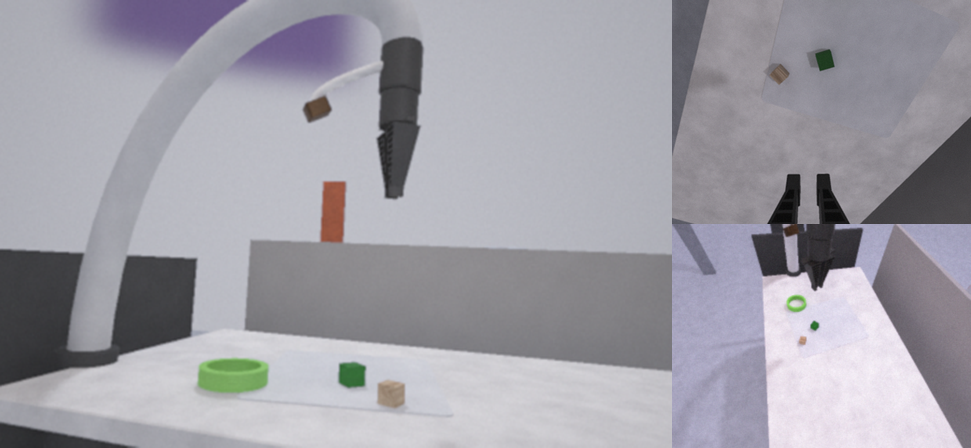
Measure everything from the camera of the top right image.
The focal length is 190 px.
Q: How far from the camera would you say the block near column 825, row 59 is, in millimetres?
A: 344mm
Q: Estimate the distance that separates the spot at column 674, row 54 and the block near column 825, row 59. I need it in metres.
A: 1.152m
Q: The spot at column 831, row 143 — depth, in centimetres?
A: 46.6cm
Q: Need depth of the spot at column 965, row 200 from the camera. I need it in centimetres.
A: 51.0cm
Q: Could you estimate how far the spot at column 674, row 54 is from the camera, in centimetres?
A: 106.6cm
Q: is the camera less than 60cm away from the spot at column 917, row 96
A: yes
